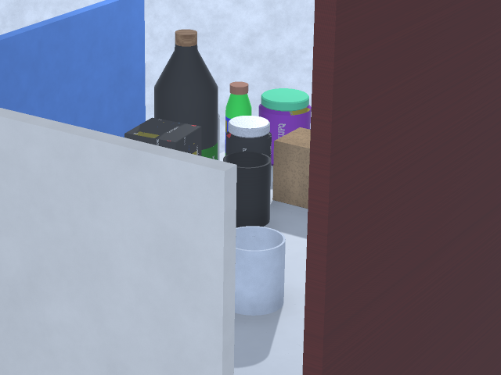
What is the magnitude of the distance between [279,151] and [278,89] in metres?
0.218

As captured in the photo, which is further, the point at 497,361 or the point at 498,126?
the point at 497,361

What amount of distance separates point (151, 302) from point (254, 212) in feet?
2.575

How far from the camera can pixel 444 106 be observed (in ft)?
4.768

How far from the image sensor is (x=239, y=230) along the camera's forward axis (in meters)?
1.990

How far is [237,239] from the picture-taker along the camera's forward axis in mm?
1993

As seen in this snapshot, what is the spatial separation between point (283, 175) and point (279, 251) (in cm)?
37.4

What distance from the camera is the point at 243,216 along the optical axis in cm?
221.0

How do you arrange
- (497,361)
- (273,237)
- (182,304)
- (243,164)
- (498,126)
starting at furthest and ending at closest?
(243,164) → (273,237) → (497,361) → (498,126) → (182,304)

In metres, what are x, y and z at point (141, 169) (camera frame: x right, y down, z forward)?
(-0.100, -0.016, 1.390)

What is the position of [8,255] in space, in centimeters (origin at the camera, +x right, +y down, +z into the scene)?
(-24.3, 6.9, 152.0)

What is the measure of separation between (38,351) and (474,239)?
467mm

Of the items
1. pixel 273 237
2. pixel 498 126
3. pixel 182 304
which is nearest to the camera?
pixel 182 304

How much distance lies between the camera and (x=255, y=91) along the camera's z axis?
197.99 inches

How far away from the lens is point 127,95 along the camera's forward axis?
9.233ft

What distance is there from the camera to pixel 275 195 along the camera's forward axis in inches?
91.27

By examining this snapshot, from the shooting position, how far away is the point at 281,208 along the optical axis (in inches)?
90.21

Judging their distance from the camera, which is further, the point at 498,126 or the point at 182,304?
the point at 498,126

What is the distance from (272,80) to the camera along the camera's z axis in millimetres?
5019

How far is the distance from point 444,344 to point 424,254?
0.461ft

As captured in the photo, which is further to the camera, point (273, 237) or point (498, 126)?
point (273, 237)

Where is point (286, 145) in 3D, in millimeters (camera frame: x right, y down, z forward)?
(55, -63, 2278)

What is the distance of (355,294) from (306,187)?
91.5 centimetres
